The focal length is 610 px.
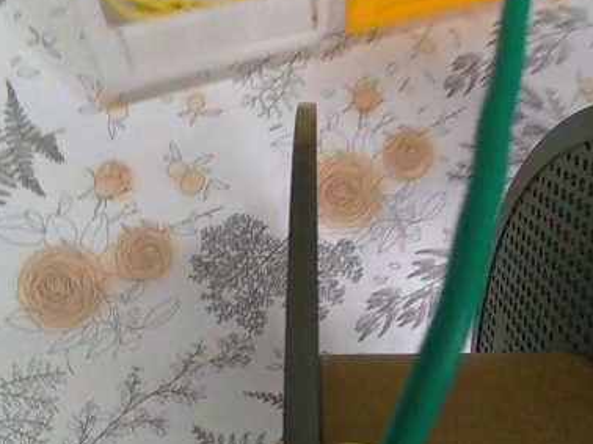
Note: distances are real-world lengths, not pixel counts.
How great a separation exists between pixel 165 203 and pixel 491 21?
0.697 ft

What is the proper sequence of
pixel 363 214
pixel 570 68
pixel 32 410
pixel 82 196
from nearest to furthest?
pixel 32 410 < pixel 82 196 < pixel 363 214 < pixel 570 68

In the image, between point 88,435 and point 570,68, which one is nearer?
point 88,435

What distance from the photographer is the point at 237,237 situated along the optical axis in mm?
307

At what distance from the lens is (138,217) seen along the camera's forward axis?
0.302 metres

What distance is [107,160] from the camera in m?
0.305

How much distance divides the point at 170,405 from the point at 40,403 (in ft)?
0.194

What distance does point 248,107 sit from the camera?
0.322 m

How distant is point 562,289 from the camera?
0.142 meters

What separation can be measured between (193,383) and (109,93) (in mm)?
151

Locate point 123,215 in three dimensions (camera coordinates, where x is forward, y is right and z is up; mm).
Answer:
(301, -85, 3)

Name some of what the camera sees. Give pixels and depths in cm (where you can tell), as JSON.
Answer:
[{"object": "green cable", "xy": [462, 267]}, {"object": "white tray", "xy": [207, 33], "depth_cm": 28.6}]

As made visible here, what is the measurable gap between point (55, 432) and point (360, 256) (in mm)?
168

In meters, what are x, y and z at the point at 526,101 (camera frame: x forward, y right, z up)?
(0.348, 0.130, 0.068)

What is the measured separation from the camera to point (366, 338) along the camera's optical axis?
307 millimetres

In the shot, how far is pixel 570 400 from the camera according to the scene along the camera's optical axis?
12.0 centimetres

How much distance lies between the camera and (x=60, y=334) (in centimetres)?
28.5

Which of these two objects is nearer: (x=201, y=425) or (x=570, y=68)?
(x=201, y=425)
